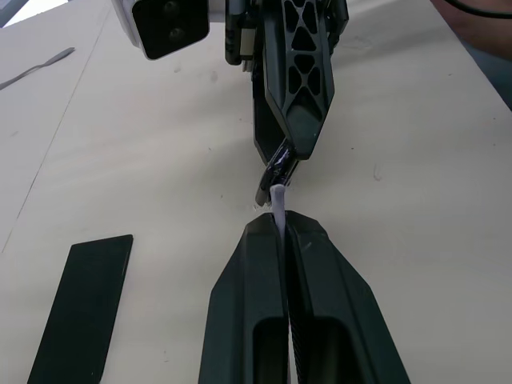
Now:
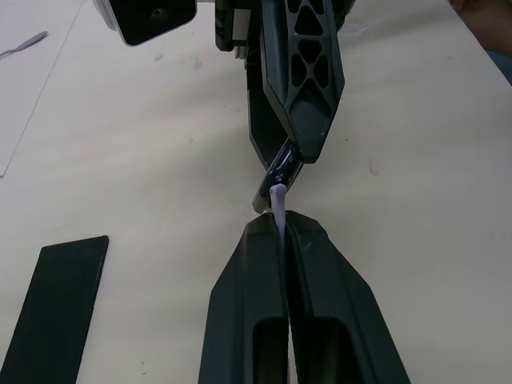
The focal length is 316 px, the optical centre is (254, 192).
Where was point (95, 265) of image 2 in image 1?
[120, 262]
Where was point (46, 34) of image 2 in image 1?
[72, 49]
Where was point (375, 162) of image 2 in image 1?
[376, 169]
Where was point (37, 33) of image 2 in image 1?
[64, 49]
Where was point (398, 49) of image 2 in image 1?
[399, 64]
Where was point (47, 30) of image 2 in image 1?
[74, 46]
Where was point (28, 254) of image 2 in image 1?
[58, 252]
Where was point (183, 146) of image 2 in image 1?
[199, 154]
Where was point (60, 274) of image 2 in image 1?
[88, 270]
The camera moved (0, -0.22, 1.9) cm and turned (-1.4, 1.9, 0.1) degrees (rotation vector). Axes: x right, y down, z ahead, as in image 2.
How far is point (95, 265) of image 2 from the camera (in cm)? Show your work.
Match in image 1: (120, 262)
Lens distortion: small
With the camera's turn undone = (120, 262) rotated by (1.4, -1.9, -0.1) degrees = (108, 255)
Shift in x = 108 - 95 = 13 px
Pixels from centre = 108 - 254 = -146 px
Depth = (focal length * move right - pixels from centre * move ahead) / shift = (316 * 0 - (-146) * 1.9) / 13 = (0 - (-277.4)) / 13 = 277.4 / 13 = 21.3 cm
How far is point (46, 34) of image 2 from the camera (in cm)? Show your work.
Match in image 1: (72, 49)
Lens distortion: small
With the camera's turn undone = (72, 49) rotated by (1.4, -1.9, -0.1) degrees = (55, 37)
Shift in x = 55 - 46 = 9 px, too small to triangulate
Estimated depth: about 46.2 cm
